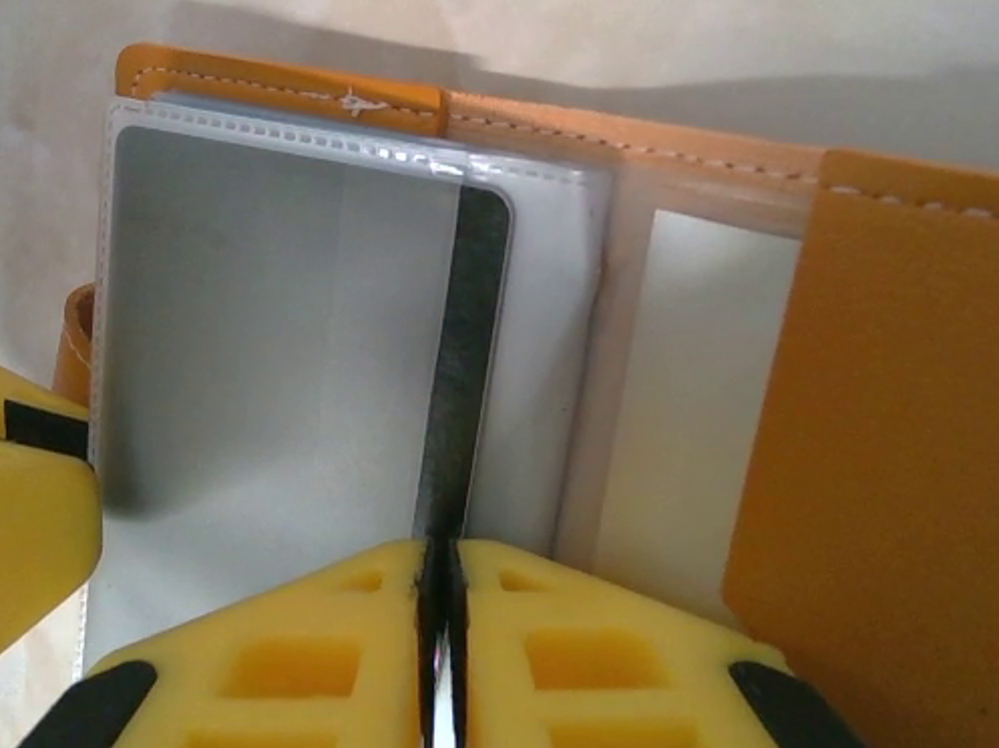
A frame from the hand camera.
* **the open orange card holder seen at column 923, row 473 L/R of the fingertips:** right
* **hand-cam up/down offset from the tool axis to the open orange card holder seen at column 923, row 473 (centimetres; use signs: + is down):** -3.2
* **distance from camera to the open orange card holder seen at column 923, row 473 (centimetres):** 6.2
